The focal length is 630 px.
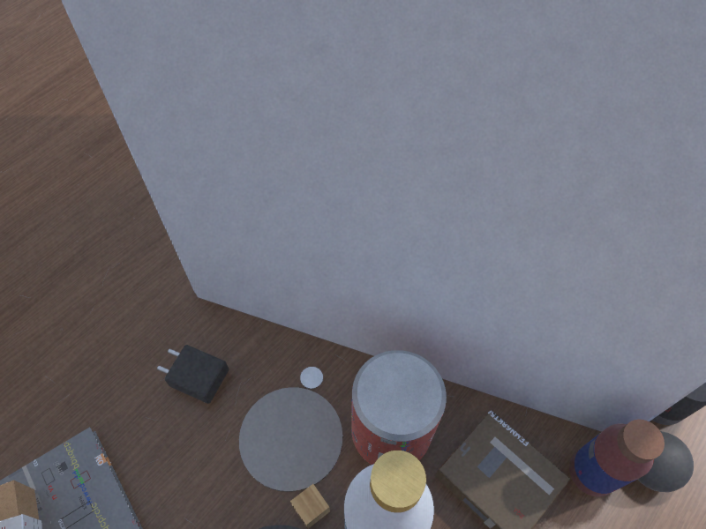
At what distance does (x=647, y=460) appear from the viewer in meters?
0.47

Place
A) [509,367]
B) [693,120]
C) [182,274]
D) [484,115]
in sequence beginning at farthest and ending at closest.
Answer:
[182,274], [509,367], [484,115], [693,120]

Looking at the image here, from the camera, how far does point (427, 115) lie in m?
0.32

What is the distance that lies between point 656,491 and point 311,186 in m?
0.42

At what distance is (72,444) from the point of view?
0.56 m

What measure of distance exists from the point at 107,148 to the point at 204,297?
0.25m

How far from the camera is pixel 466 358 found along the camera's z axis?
0.55 metres

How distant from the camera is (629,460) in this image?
47.7cm

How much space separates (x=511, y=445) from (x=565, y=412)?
66 mm

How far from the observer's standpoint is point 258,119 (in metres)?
0.37

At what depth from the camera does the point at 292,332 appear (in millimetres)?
634

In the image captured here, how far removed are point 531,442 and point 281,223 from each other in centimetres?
31.3

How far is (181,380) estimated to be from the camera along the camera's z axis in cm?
58.4

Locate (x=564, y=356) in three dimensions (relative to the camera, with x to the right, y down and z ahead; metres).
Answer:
(0.164, 0.072, 0.488)

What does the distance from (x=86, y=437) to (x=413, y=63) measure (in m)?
0.46

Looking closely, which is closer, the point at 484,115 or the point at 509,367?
the point at 484,115

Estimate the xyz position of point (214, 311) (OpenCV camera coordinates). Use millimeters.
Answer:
(-142, 49, 645)

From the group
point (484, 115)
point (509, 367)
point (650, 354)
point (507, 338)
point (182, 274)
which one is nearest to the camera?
point (484, 115)

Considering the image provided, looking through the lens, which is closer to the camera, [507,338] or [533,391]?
[507,338]

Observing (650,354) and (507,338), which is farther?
(507,338)

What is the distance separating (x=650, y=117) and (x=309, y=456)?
0.41 m

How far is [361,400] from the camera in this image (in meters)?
0.49

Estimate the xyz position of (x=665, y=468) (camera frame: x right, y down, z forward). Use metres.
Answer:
(0.260, 0.170, 0.522)
